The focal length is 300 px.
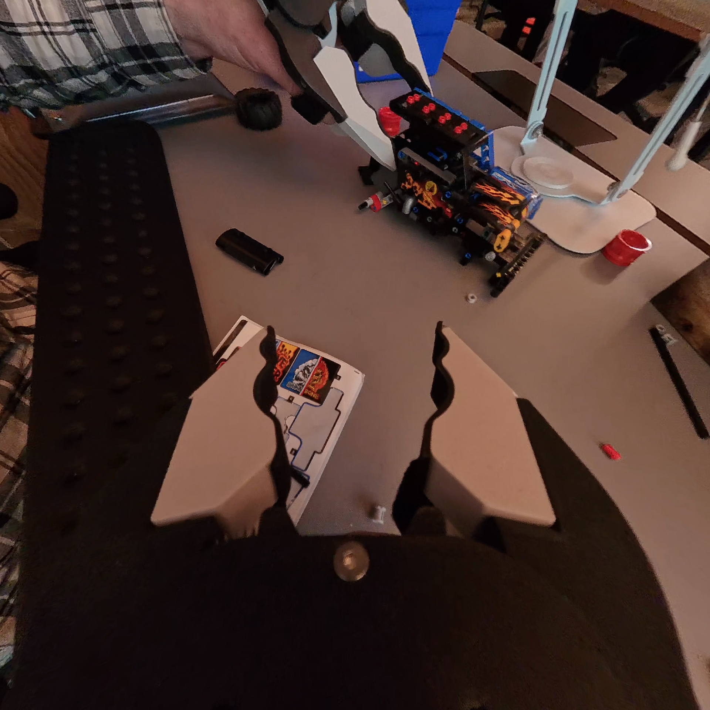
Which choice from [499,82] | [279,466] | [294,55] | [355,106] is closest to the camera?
[279,466]

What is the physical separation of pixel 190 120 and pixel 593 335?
50.2 cm

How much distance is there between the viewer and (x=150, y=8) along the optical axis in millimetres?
216

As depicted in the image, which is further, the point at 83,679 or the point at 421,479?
the point at 421,479

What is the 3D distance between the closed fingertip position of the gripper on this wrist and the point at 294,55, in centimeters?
20.2

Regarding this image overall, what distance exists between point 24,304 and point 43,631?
0.994 ft

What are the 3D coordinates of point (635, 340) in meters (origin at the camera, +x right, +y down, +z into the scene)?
(0.237, -0.013, 0.252)

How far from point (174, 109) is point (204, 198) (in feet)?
0.52

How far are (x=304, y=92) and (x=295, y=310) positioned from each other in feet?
0.58

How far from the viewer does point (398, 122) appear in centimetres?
38.4

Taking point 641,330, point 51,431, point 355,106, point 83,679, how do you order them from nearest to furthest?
point 83,679 < point 51,431 < point 355,106 < point 641,330

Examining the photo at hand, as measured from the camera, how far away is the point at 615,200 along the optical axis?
0.33 meters

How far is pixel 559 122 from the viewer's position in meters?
0.45

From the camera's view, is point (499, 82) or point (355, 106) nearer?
point (355, 106)

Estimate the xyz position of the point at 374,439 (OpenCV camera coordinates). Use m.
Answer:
(0.012, 0.055, 0.193)

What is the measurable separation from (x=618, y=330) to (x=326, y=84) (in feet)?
1.01

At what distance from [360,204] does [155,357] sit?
22.8cm

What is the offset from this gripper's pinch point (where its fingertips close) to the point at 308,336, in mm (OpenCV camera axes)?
(-36, 1, 76)

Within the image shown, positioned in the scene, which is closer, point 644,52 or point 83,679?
point 83,679

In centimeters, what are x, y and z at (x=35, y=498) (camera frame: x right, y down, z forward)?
(-15.6, 7.0, 14.6)

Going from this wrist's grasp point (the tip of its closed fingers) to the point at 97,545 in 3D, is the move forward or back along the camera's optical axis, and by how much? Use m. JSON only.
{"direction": "back", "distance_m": 0.098}

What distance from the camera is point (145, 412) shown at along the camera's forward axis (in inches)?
6.67

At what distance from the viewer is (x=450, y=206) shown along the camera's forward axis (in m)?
0.25

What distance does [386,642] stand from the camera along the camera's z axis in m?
0.04

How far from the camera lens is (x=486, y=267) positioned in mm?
282

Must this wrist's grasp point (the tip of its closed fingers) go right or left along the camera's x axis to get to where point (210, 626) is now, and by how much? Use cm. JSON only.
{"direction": "left", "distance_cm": 2.1}

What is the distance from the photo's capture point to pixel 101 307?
202 mm
